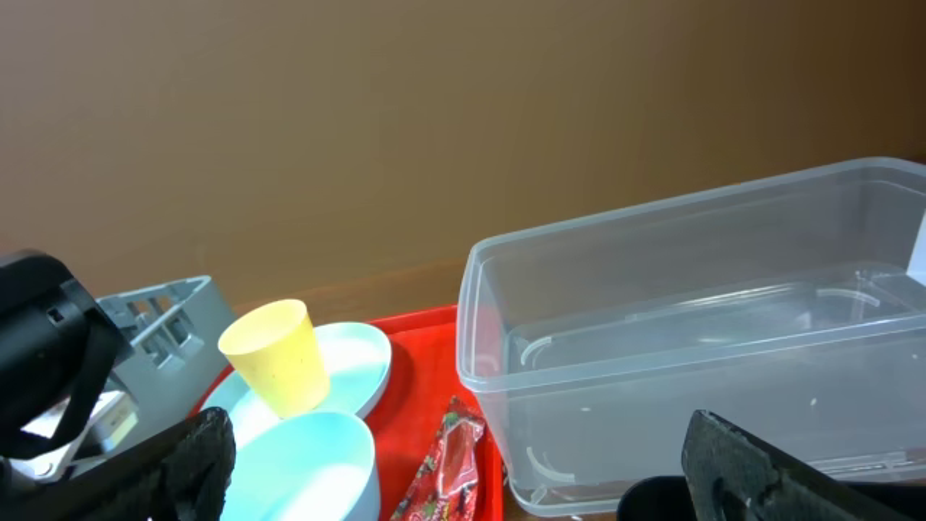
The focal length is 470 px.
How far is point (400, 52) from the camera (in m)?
0.54
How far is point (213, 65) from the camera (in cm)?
55.8
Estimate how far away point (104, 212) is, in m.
0.65
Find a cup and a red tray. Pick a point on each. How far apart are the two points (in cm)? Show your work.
Cup: pixel (268, 346), depth ≈ 36.6 cm
Red tray: pixel (402, 420), depth ≈ 37.5 cm
Difference across the image ≈ 12.0 cm
Depth difference = 37.5 - 36.6 = 0.9 cm
Straight-line distance = √(difference across the image² + depth difference²) = √(12.0² + 0.9²) = 12.0 cm
